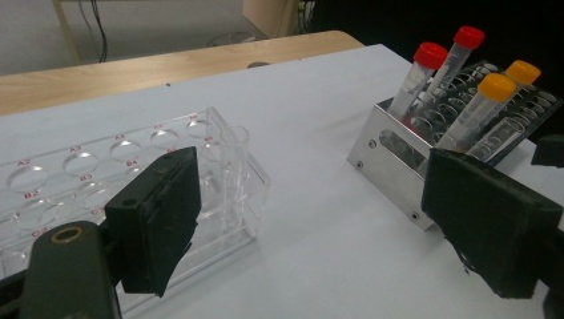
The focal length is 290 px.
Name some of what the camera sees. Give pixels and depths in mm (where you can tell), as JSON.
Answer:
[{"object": "metal rack", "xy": [387, 141], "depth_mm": 261}, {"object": "clear plastic rack", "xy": [81, 174]}]

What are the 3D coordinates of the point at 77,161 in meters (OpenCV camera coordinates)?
(-0.116, 0.001, 0.163)

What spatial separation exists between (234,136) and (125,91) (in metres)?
0.272

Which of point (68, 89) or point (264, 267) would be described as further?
point (68, 89)

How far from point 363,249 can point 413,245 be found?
4.8 centimetres

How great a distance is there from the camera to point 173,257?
0.077 m

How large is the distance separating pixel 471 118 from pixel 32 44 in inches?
78.23

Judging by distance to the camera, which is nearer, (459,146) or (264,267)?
(264,267)

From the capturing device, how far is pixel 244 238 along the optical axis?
0.224 meters

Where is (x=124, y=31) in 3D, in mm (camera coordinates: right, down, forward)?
(-959, -783, 1745)

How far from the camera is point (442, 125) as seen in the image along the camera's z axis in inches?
9.88

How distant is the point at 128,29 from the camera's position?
5.808 feet

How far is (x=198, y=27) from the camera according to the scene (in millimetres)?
1959

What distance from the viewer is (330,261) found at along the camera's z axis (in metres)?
0.227

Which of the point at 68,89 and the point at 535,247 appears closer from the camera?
the point at 535,247

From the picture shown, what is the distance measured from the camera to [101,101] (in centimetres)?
29.8

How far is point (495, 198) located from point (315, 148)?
0.802 feet

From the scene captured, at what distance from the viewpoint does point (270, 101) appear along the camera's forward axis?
1.161 feet
